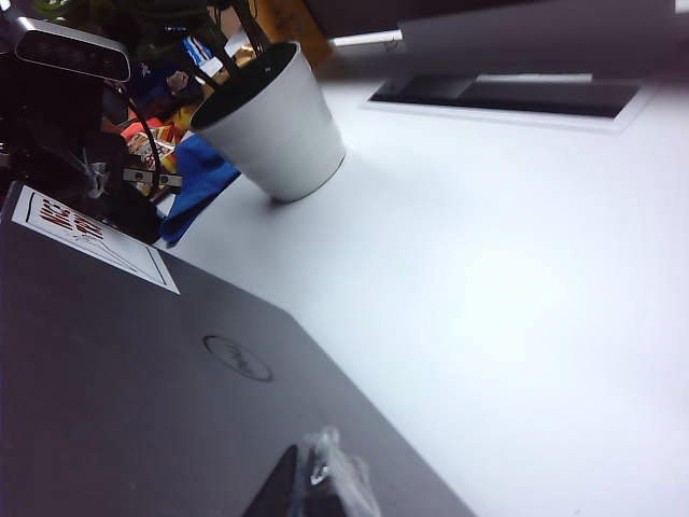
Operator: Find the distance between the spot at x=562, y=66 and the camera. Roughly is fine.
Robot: approximately 49cm
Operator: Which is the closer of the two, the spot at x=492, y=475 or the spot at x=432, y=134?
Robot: the spot at x=492, y=475
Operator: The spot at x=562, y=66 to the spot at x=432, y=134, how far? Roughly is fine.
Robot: approximately 14cm
